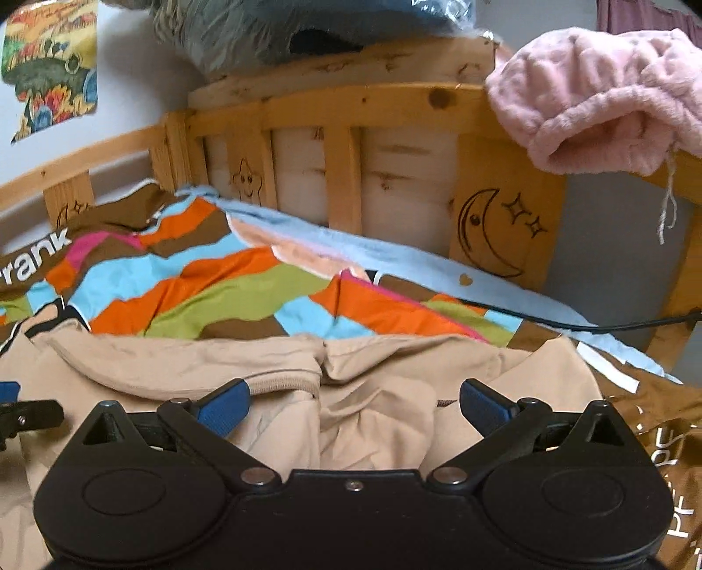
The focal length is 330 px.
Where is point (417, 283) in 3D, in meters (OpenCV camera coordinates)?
(0.068, -0.021, 0.355)

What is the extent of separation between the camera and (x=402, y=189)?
401mm

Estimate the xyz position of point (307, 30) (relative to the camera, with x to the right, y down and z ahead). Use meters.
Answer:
(-0.059, -0.343, 0.302)

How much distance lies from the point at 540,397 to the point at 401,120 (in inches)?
12.37

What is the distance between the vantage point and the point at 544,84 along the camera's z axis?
0.619ft

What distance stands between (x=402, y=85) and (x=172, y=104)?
650 millimetres

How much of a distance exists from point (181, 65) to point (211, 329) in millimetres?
758

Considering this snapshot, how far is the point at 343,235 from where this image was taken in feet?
1.49

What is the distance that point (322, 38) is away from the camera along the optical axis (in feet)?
1.02

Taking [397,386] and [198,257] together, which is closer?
[397,386]

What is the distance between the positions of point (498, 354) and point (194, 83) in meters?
0.89

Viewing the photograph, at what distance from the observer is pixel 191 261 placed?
377mm

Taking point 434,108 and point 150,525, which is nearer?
point 150,525

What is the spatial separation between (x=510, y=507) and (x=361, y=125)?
1.344ft

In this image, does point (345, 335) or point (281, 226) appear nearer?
point (345, 335)

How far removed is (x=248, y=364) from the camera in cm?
16.8

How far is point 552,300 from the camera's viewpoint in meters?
0.30

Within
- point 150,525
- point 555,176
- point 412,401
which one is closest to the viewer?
point 150,525

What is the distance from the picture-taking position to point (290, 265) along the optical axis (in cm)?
37.6

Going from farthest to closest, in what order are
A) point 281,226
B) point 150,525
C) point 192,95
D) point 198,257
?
point 192,95 > point 281,226 > point 198,257 > point 150,525

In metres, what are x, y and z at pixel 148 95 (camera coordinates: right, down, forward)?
(-0.504, -0.505, 0.559)

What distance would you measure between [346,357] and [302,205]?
1.177ft

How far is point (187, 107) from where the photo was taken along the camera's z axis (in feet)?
2.11
